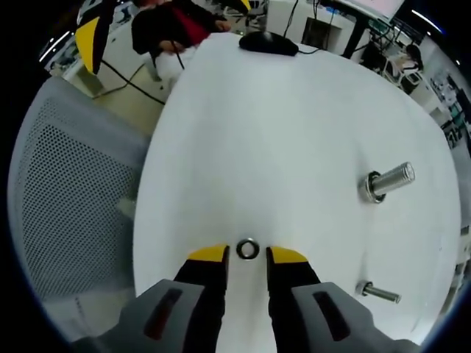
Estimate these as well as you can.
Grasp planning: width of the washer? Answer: 20 mm.
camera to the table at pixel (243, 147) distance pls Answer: 151 mm.
